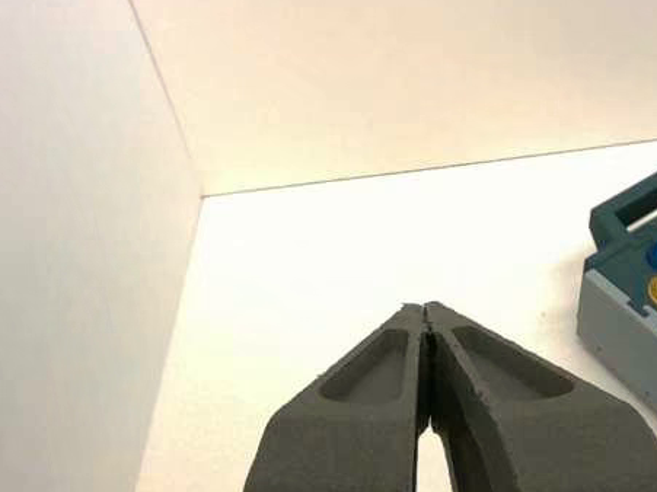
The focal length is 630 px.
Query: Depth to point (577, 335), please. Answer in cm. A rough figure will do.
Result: 51 centimetres
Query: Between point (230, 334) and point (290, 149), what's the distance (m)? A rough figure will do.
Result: 0.22 metres
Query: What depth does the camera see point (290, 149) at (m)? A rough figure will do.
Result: 0.71 metres
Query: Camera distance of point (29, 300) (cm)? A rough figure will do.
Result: 41 centimetres
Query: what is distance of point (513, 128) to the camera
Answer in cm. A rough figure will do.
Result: 67 centimetres
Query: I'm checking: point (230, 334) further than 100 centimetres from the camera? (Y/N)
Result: N
